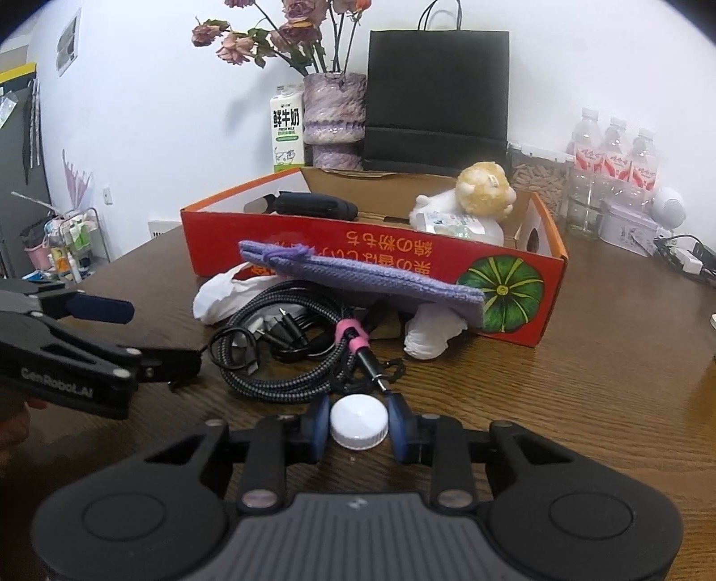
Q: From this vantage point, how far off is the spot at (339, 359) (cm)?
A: 19 cm
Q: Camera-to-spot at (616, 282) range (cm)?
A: 31 cm
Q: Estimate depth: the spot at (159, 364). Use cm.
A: 14 cm
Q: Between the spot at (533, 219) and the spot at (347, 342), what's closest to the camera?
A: the spot at (347, 342)
